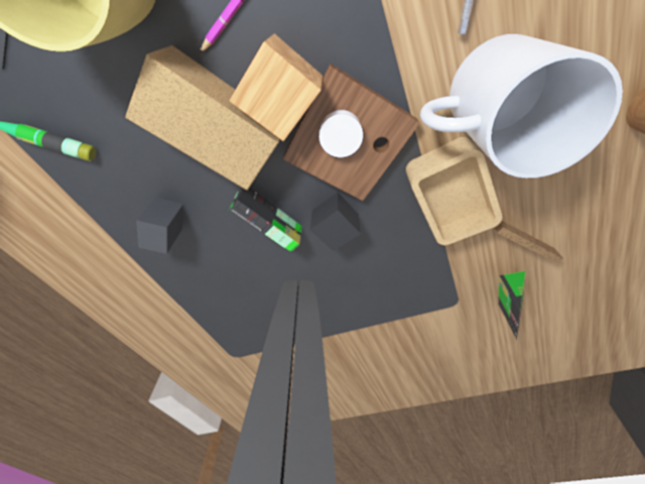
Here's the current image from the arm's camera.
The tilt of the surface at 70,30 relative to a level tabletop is 86°.
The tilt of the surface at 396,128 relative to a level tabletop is 0°.
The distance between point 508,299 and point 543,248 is 8.0 centimeters.
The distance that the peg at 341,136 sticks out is 1.3 centimeters.
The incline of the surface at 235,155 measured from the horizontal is 0°.
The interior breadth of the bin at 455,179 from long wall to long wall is 5.7 centimeters.
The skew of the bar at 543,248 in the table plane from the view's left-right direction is 27°.
